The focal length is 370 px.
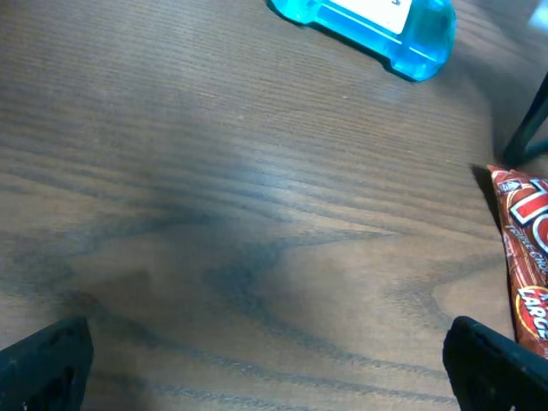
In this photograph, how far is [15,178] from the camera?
17.1 centimetres

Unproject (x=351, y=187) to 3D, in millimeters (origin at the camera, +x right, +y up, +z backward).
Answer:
(47, 11, -228)

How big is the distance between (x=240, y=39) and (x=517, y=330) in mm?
252

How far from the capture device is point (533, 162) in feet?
0.953

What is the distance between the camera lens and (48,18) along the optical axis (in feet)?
0.677

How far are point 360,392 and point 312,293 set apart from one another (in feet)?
0.174

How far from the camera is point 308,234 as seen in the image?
8.18 inches

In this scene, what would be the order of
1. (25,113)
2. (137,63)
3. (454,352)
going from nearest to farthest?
(454,352), (25,113), (137,63)

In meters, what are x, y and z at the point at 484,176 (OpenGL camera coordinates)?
(0.151, 0.021, -0.268)

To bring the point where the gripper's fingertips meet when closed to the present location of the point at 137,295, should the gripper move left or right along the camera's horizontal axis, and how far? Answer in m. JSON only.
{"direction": "left", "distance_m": 0.060}

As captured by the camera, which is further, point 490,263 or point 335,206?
point 490,263

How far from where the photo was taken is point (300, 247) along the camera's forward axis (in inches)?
8.02

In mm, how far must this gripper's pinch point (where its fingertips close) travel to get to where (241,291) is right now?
91

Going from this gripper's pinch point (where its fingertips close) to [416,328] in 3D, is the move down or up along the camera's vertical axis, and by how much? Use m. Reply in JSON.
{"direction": "down", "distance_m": 0.035}

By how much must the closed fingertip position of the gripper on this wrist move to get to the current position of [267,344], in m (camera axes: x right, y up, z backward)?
(0.000, -0.033, -0.084)

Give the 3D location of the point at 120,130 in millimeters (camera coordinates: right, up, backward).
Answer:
(-82, 40, -195)

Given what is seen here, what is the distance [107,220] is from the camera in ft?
0.581

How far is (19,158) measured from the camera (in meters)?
0.175

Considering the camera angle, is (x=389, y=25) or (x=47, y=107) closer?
(x=47, y=107)

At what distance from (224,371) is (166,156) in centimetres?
11.2

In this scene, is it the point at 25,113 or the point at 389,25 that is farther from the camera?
the point at 389,25

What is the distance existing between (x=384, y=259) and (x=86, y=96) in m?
0.189

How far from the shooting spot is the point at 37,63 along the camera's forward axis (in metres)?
0.194

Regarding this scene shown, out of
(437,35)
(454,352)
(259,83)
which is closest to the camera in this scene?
(454,352)

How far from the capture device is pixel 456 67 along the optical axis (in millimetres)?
303

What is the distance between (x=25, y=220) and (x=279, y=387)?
141 millimetres

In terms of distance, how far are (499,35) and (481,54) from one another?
0.138ft
